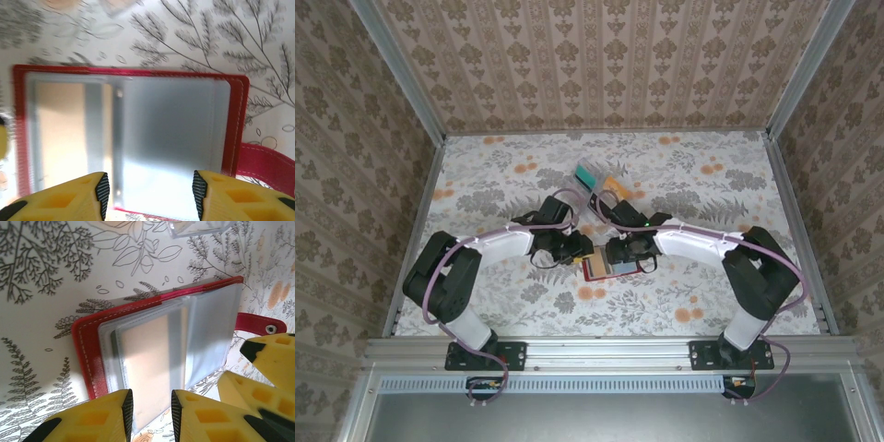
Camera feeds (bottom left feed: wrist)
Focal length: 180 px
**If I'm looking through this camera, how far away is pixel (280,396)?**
10.0 centimetres

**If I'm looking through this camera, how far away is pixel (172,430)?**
20.2 centimetres

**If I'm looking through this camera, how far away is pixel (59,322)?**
8.6 centimetres

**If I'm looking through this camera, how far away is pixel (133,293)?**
10.5 centimetres

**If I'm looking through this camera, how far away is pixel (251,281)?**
19.2 centimetres

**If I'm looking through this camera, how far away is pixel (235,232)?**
14.5 centimetres

